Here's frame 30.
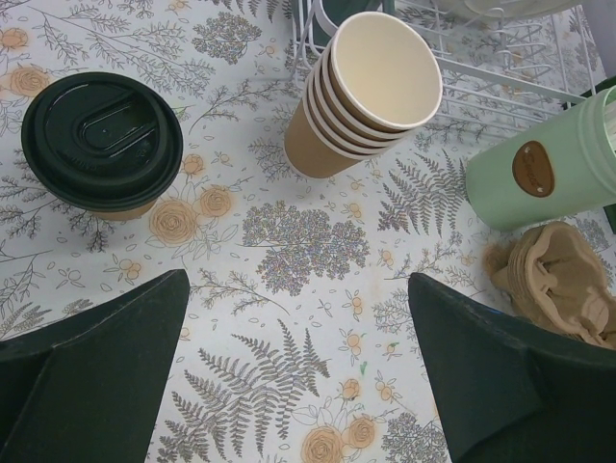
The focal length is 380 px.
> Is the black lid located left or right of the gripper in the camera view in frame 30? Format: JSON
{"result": "left"}
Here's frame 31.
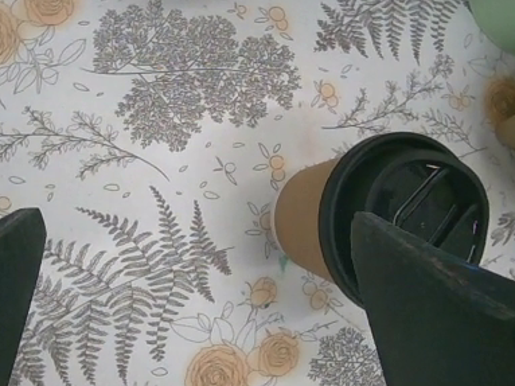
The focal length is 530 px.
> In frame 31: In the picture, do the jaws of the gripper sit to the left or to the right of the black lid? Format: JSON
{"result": "left"}
